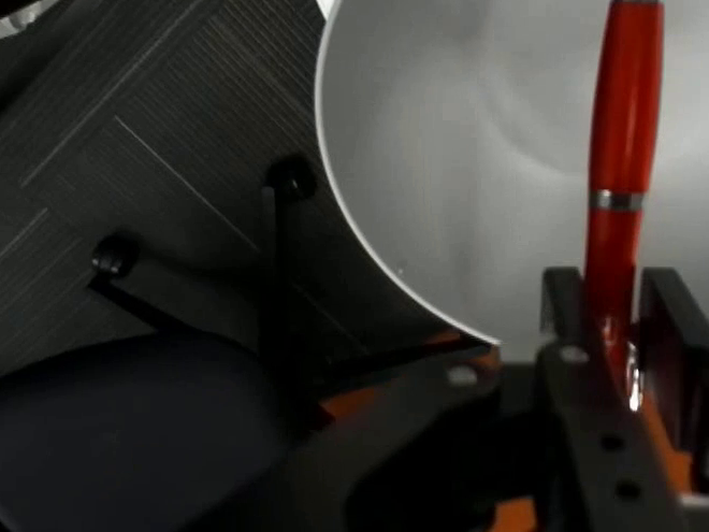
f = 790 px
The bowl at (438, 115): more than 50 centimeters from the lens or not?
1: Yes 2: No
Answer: 2
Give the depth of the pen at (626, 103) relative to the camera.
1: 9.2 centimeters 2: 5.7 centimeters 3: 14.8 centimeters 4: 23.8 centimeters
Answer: 3
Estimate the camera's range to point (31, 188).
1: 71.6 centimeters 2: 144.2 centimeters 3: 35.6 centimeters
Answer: 2
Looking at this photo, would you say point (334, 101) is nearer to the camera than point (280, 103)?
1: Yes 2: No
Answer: 1
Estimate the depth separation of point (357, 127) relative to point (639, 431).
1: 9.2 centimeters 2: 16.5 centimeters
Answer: 2
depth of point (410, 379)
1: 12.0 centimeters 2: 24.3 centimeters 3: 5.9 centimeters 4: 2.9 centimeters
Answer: 1
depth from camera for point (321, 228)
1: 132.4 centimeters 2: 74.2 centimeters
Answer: 1
